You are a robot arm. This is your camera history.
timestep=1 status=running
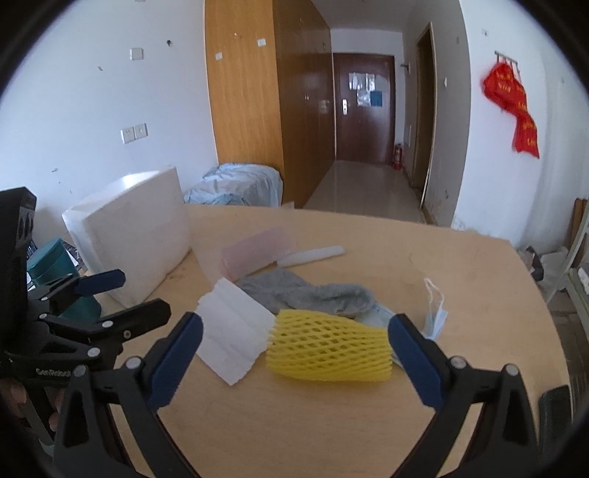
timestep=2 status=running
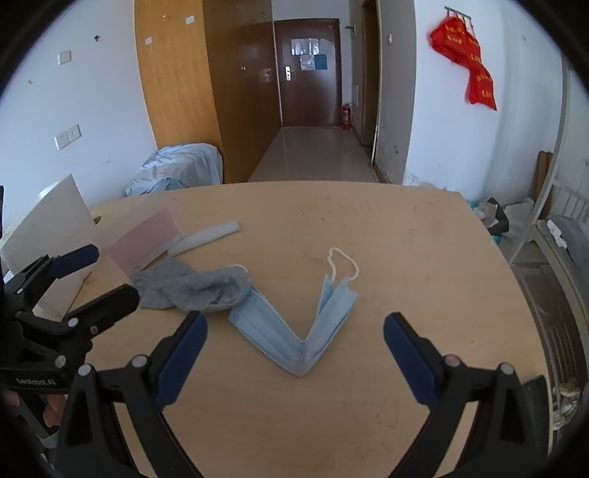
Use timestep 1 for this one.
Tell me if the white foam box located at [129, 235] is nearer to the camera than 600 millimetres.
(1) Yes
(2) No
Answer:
(1)
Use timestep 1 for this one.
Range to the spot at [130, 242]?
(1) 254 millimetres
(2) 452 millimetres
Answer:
(1)
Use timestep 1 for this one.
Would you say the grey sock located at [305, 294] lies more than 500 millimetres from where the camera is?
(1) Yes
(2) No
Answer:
(2)
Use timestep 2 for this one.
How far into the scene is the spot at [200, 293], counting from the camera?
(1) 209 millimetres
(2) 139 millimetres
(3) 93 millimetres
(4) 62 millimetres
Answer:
(1)
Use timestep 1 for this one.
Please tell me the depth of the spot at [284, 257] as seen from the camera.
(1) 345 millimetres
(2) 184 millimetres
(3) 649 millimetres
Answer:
(1)
